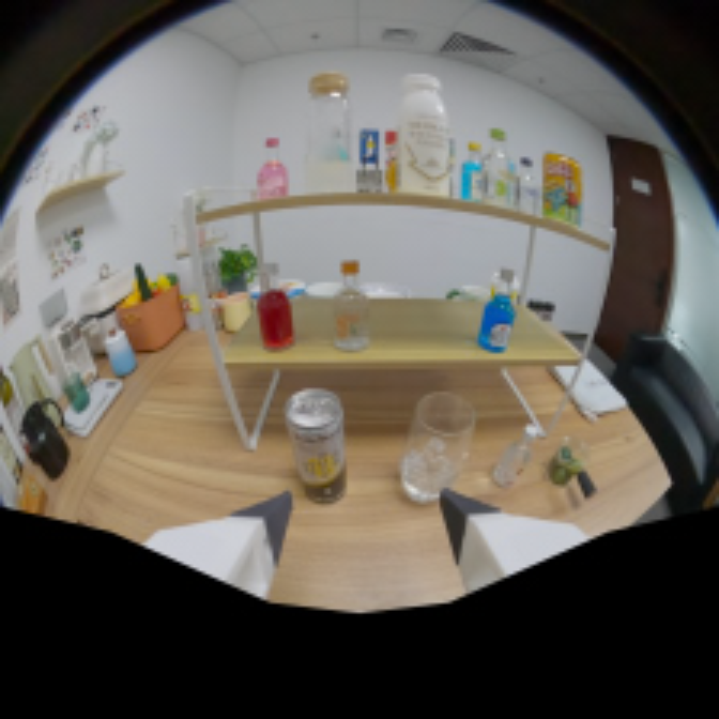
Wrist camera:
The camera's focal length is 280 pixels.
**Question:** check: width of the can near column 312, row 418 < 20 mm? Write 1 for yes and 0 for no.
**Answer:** 0

